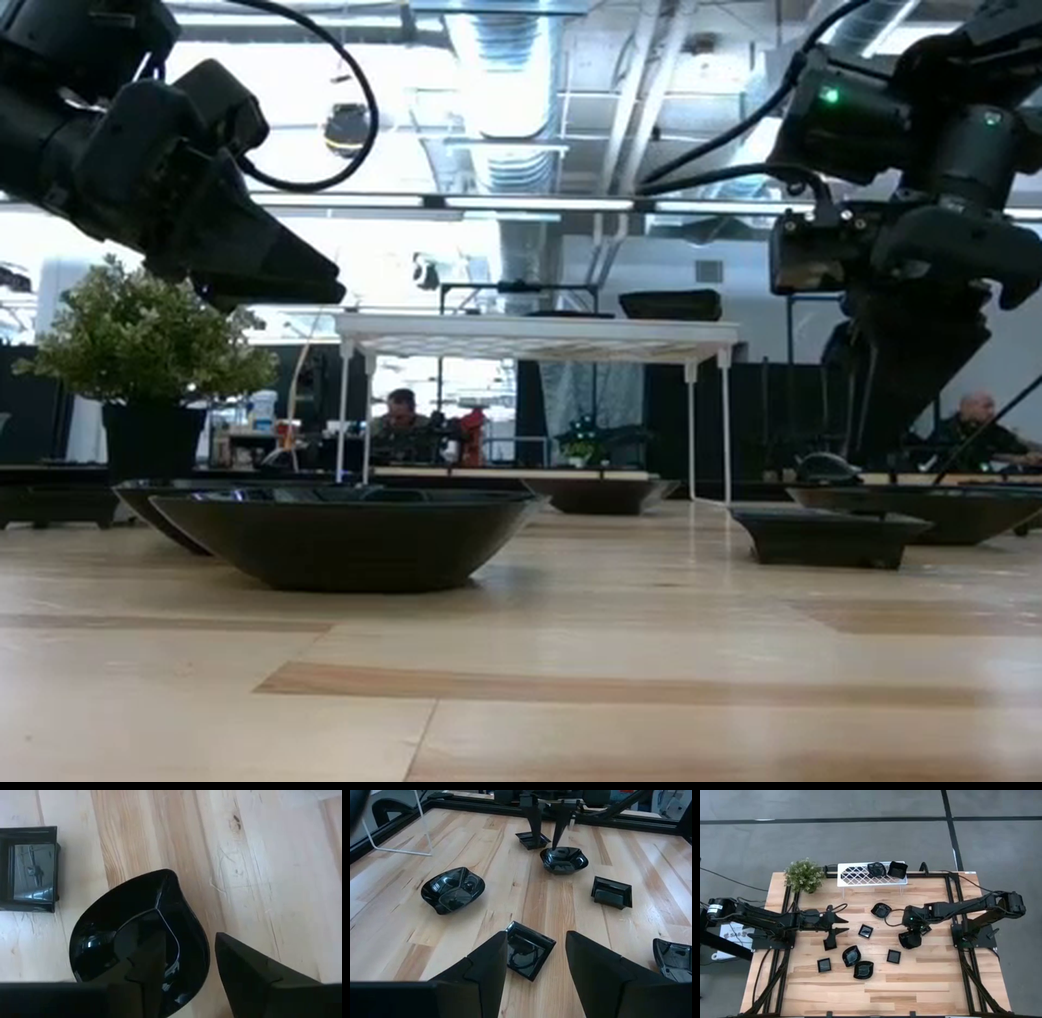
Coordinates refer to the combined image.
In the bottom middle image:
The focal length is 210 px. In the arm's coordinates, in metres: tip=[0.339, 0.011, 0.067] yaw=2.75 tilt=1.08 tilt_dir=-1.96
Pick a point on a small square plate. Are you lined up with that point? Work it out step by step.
Small square plate: at (527, 950)
Spot straight below the gripper: (530, 1010)
Offset right in the picture ≈ -0.001 m
Offset up in the picture ≈ 0.066 m
Picture right, in the arm's axes = (cos(yaw), sin(yaw)) = (cos(2.75), sin(2.75)) = (-0.924, 0.382)
Picture up, in the arm's axes = (-sin(yaw), cos(yaw)) = (-0.382, -0.924)
Move = offset right · picture right + offset up · picture up = -0.001 · (-0.924, 0.382) + 0.066 · (-0.382, -0.924) = (-0.024, -0.061) m
Target = tip + move = (0.339, 0.011) + (-0.024, -0.061) = (0.315, -0.050) m
Distance to move = √((-0.024)² + (-0.061)²) = 0.066 m
Lined up (within 0.02 m)? 0.066 ≥ 0.02, so no
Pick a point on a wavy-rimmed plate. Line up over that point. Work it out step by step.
Wavy-rimmed plate: at (453, 890)
Spot straight below the gripper: (530, 1010)
Offset right in the picture ≈ -0.108 m
Offset up in the picture ≈ 0.158 m
Picture right, in the arm's axes = (cos(yaw), sin(yaw)) = (cos(2.75), sin(2.75)) = (-0.924, 0.382)
Picture up, in the arm's axes = (-sin(yaw), cos(yaw)) = (-0.382, -0.924)
Move = offset right · picture right + offset up · picture up = -0.108 · (-0.924, 0.382) + 0.158 · (-0.382, -0.924) = (0.039, -0.187) m
Target = tip + move = (0.339, 0.011) + (0.039, -0.187) = (0.378, -0.176) m
Distance to move = √(0.039² + (-0.187)²) = 0.191 m
Lined up before the move (within 0.02 m)? 0.191 ≥ 0.02, so no
